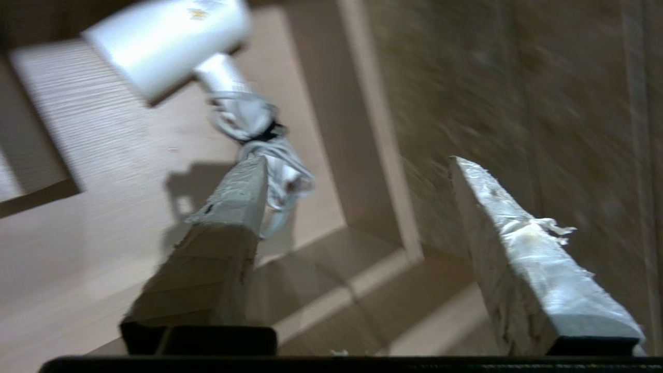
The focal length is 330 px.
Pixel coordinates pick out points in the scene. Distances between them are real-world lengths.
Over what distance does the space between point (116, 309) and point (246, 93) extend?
0.245m

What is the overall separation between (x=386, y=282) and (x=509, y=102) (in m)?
0.202

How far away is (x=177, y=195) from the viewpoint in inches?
13.09

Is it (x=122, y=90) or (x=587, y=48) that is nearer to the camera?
(x=587, y=48)

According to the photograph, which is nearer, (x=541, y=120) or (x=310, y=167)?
(x=541, y=120)

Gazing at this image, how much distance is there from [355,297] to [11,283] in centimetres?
29.7

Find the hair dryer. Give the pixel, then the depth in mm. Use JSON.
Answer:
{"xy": [166, 43], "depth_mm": 264}

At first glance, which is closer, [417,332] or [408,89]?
[417,332]

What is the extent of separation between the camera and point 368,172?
0.329 meters

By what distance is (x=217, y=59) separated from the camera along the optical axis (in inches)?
12.14

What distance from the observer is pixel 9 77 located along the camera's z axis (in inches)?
10.16

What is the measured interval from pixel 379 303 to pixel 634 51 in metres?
0.263

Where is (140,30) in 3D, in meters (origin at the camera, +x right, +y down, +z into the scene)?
(-0.147, -0.120, 0.251)

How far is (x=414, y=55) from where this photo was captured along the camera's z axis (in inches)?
14.63

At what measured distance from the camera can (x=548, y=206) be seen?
1.007 ft

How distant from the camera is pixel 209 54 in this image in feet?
0.977

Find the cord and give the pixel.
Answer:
(258, 134)

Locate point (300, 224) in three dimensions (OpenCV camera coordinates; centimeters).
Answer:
(-4.0, 4.3, 39.6)

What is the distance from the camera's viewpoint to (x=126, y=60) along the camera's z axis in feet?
0.824
